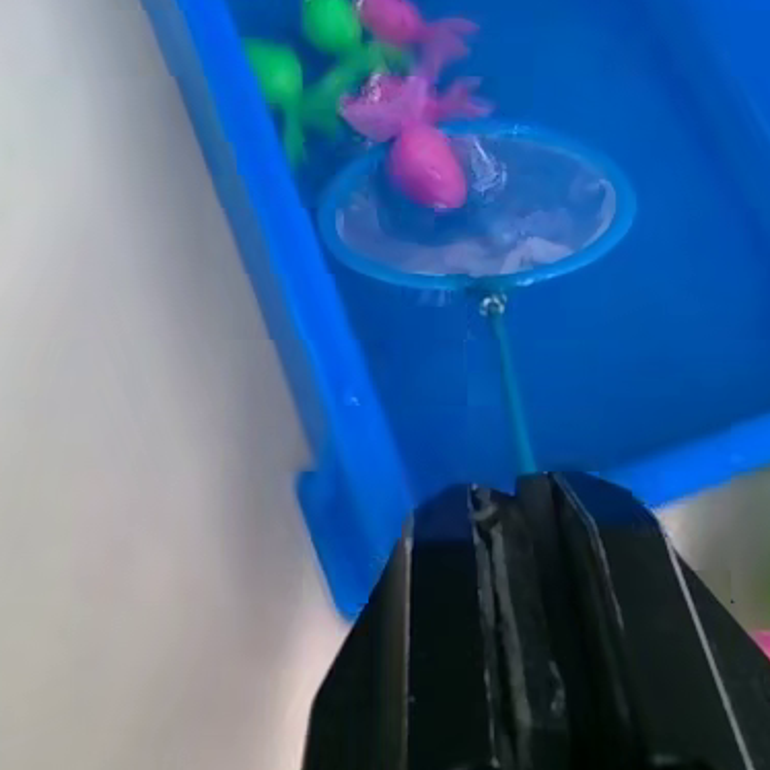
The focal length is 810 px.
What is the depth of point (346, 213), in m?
0.221
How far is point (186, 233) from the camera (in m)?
0.233
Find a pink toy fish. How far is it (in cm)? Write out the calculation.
Position in the image: (388, 11)
Opposite edges: (357, 5), (464, 54)
Span in the image = sqrt((464 - 357)**2 + (54 - 5)**2) = 118 px
True span ~ 3.5 cm
Depth = focal length * true span / span in the image = 810 * 3.5 / 118 = 24.0 cm
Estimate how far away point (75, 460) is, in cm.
21.1
